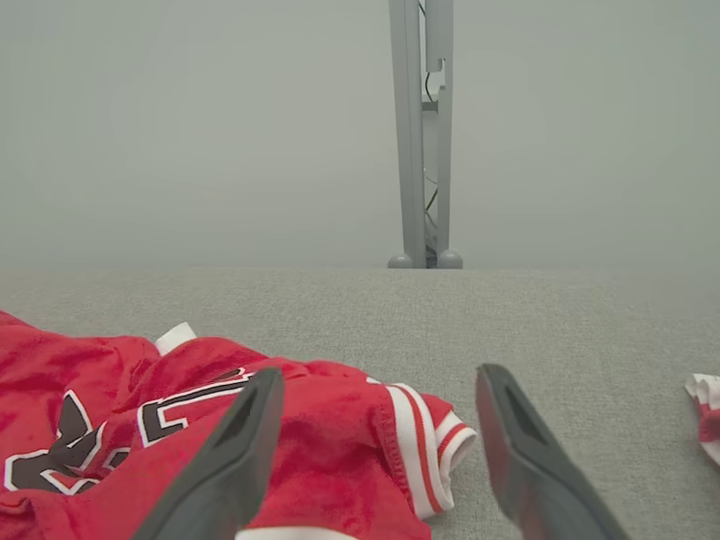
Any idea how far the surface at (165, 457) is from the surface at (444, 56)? That's roughly 585 millimetres.
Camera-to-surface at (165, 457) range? Estimated at 186 millimetres.
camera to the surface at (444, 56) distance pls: The depth is 629 millimetres.
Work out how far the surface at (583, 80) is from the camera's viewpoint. Around 609 millimetres.
